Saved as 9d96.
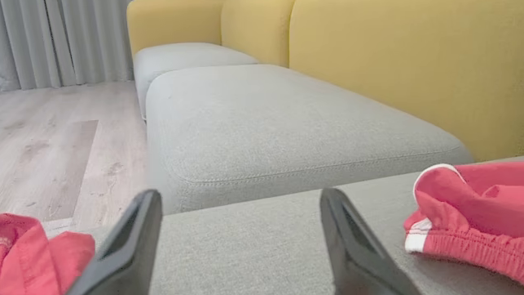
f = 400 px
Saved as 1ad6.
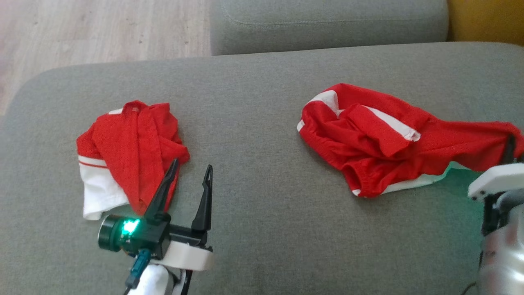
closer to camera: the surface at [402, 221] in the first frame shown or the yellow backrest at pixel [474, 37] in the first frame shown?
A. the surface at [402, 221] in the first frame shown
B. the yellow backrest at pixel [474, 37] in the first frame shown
A. the surface at [402, 221] in the first frame shown
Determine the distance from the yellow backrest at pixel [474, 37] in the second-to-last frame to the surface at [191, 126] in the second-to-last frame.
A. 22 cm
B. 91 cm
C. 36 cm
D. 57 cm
D. 57 cm
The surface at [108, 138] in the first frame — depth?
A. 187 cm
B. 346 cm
A. 187 cm
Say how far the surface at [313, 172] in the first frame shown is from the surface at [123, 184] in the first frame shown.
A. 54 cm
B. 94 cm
B. 94 cm
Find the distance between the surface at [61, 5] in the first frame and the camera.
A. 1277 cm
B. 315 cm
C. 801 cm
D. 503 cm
B. 315 cm
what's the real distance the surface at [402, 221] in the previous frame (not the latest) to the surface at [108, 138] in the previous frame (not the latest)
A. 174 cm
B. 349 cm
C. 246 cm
A. 174 cm
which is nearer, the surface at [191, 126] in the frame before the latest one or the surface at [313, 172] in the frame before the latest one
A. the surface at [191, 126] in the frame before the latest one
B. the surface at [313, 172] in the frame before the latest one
B. the surface at [313, 172] in the frame before the latest one
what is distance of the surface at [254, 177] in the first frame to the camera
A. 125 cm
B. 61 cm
B. 61 cm
